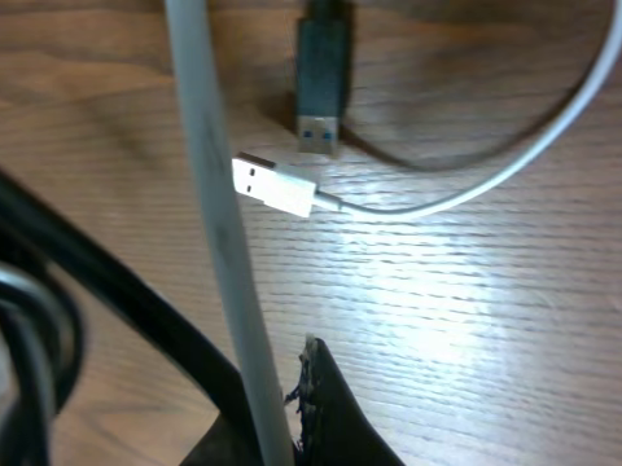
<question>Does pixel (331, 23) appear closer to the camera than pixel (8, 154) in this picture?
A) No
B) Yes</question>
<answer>B)</answer>
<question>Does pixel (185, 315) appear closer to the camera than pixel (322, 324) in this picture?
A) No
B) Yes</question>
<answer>A)</answer>
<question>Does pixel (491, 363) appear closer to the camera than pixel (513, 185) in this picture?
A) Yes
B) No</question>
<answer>B)</answer>
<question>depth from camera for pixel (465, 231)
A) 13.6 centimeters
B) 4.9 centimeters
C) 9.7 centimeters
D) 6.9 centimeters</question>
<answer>A)</answer>
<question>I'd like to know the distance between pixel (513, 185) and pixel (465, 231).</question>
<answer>2.0 centimeters</answer>
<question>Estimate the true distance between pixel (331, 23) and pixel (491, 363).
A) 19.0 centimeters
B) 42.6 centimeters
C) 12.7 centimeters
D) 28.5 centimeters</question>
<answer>C)</answer>
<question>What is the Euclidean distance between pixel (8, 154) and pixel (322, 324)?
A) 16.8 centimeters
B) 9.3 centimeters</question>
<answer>A)</answer>
